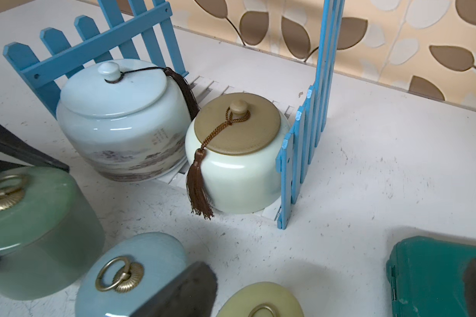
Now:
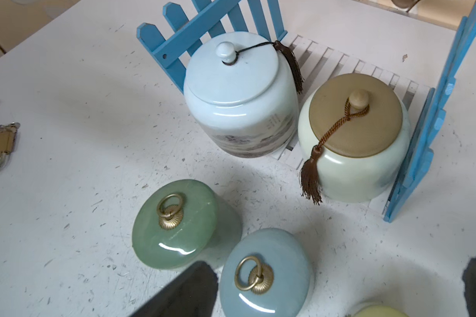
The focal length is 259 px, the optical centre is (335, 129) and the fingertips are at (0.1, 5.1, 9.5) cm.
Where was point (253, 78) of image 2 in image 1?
[137, 94]
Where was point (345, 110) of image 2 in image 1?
[227, 116]
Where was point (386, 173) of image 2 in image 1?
[270, 172]
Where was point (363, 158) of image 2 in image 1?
[244, 155]
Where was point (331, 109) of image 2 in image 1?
[214, 117]
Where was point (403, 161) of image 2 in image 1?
[287, 164]
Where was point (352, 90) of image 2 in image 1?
[234, 100]
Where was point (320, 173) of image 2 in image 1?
[205, 177]
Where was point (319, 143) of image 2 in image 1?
[202, 146]
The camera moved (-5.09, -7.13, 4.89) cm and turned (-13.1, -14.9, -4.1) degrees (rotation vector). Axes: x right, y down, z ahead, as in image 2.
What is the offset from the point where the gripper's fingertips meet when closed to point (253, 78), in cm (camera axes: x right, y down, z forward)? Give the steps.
Match in image 1: (137, 94)
Lens distortion: small
Without the rotation = (137, 94) rotated by (13.1, 14.9, 4.1) degrees = (224, 29)
Disparity in y = 29 - 78 = -49 px
Pixels from centre = 29 - 129 = -100 px
Depth = (focal length × move down - pixels from centre × move ahead) / disparity = (259 × (-7.13) - (-100) × 4.89) / (-49) = (-1846.67 - (-489)) / (-49) = -1357.67 / (-49) = 27.7 cm
Right of the camera ≈ -8.8 cm
Down from the camera ≈ -5.1 cm
Offset = (right, down, depth) - fingertips = (-8.8, -5.1, 27.7) - (0.1, 5.1, 9.5) = (-8.9, -10.2, 18.2) cm
Between the fingers? no
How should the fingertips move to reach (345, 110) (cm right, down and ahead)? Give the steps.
Match in image 1: (227, 116)
Lens distortion: small
Without the rotation = (227, 116) rotated by (13.1, 14.9, 4.1) degrees = (301, 52)
Disparity in y = 52 - 110 = -58 px
Pixels from centre = 52 - 129 = -77 px
Depth = (focal length × move down - pixels from centre × move ahead) / disparity = (259 × (-7.13) - (-77) × 4.89) / (-58) = (-1846.67 - (-376.53)) / (-58) = -1470.14 / (-58) = 25.3 cm
Right of the camera ≈ 1.0 cm
Down from the camera ≈ -1.7 cm
Offset = (right, down, depth) - fingertips = (1.0, -1.7, 25.3) - (0.1, 5.1, 9.5) = (0.9, -6.8, 15.8) cm
Between the fingers? no
